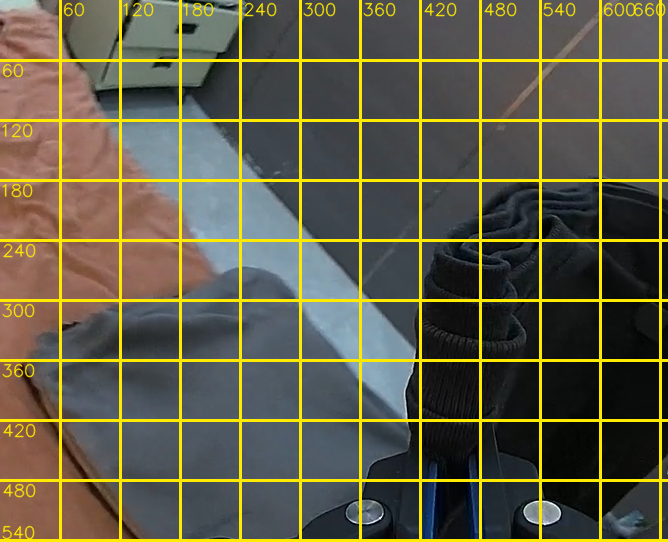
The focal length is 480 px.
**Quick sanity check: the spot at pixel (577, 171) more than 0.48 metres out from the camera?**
Yes

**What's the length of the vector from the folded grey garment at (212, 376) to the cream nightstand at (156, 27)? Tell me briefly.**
approx 1.18 metres

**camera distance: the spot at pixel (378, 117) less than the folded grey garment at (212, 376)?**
No

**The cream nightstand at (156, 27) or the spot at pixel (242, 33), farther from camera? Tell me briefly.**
The spot at pixel (242, 33) is the farther one.

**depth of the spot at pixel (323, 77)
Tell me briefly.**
Depth: 1.31 metres.

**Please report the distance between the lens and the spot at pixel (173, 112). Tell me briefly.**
It's about 1.50 metres away.

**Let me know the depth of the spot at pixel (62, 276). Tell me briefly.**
0.44 metres.

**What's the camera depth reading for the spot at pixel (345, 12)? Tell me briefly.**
Close to 1.22 metres.

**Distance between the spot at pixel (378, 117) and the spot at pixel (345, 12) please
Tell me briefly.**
Approximately 0.33 metres.

